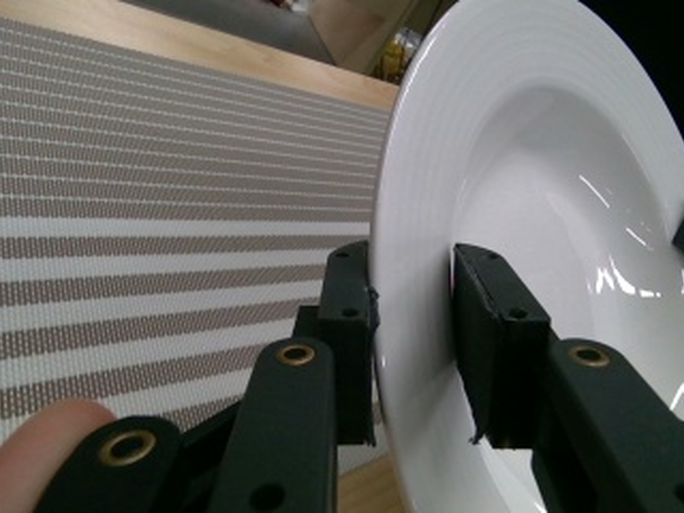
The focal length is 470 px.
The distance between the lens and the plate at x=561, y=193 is 0.178m.
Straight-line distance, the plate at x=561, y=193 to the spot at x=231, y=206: 0.190m.
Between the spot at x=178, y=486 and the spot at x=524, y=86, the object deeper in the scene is the spot at x=524, y=86.
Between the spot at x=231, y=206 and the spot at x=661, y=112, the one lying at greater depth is the spot at x=231, y=206.
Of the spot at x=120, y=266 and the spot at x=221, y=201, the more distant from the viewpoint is the spot at x=221, y=201.
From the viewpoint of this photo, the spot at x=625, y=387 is 0.059m away.
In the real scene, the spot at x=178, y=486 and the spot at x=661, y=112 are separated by 0.221m, point to point.
